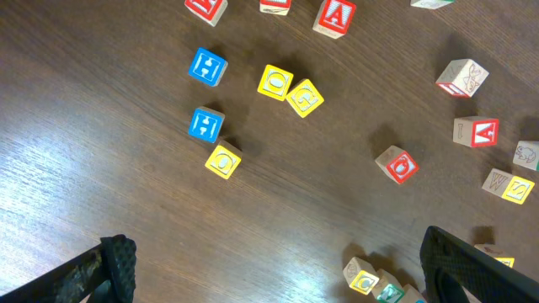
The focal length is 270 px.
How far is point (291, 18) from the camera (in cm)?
30.1
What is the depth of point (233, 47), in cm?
30.6
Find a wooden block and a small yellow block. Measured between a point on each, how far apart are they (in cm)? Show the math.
Wooden block: pixel (463, 77), depth ≈ 29.3 cm
Small yellow block: pixel (275, 81), depth ≈ 28.7 cm
Offset across the image ≈ 20.4 cm
Depth offset = 29.3 - 28.7 = 0.6 cm
Total distance = √(offset across the image² + depth offset²) = √(20.4² + 0.6²) = 20.4 cm
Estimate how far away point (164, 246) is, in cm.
36.3
